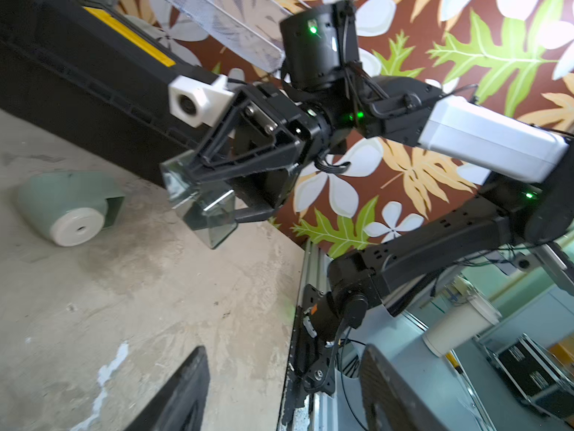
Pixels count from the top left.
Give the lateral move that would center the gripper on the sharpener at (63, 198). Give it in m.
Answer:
0.238 m left
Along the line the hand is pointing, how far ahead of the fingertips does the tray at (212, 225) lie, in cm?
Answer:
around 11.4 cm
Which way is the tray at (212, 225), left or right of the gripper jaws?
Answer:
left
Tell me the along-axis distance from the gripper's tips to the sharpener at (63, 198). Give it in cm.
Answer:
around 18.1 cm
